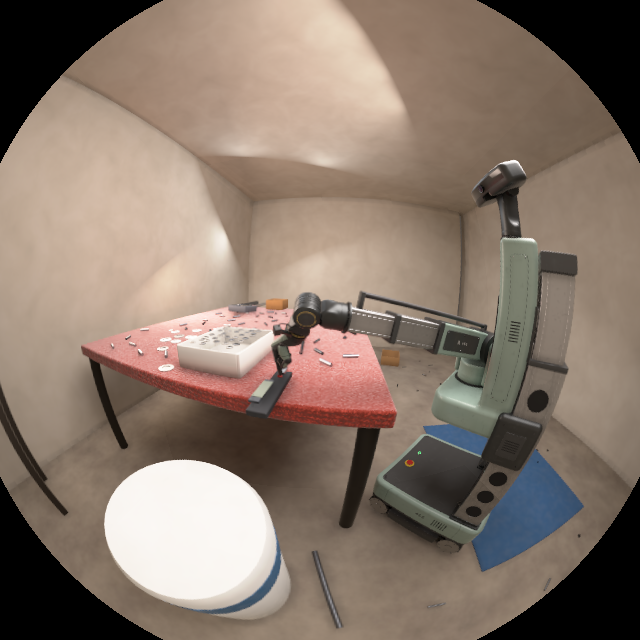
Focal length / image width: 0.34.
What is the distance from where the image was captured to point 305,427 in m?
1.49

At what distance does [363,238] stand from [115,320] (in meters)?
3.60

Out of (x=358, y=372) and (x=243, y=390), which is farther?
(x=358, y=372)

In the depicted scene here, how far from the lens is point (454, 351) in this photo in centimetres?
54.9

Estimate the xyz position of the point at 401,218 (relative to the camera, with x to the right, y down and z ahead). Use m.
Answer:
(1.437, -1.790, 3.308)

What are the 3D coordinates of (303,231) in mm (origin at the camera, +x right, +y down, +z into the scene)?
(-291, -1559, 3556)

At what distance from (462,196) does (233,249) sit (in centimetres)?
378.7

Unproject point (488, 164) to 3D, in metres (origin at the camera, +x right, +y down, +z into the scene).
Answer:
(1.935, -1.786, 1.447)

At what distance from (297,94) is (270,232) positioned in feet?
8.89

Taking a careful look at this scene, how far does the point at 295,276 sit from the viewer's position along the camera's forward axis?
370.6 cm

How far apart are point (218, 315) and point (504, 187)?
2124 millimetres

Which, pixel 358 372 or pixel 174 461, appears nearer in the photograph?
pixel 174 461

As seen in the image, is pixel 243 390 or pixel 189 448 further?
pixel 189 448

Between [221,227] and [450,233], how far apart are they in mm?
3875

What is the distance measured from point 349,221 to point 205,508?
3.87m

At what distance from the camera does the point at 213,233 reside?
2519 mm

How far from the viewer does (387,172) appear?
7.553ft

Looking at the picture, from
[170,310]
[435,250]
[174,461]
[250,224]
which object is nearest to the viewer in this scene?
[174,461]

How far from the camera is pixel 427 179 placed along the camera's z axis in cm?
226.4

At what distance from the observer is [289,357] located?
596 mm

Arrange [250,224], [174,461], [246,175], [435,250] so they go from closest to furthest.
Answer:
[174,461]
[246,175]
[435,250]
[250,224]

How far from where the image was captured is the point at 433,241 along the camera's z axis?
10.828 feet

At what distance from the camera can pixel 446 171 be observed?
192.5 cm
